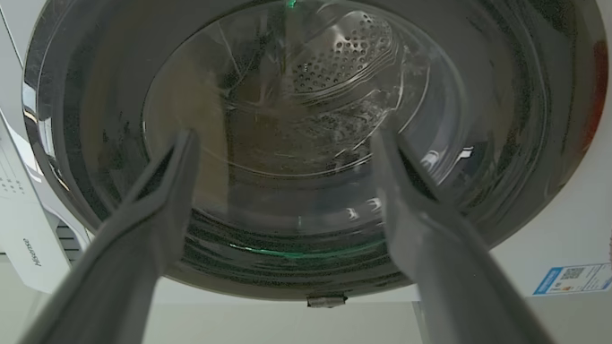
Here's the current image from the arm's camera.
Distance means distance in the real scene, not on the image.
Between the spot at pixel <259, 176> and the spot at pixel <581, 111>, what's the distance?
32.5 cm
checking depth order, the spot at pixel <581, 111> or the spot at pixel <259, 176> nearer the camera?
The spot at pixel <581, 111>
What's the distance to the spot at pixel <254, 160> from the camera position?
50.6 cm
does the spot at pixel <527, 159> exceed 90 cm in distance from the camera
No
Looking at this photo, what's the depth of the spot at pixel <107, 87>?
34.0 cm
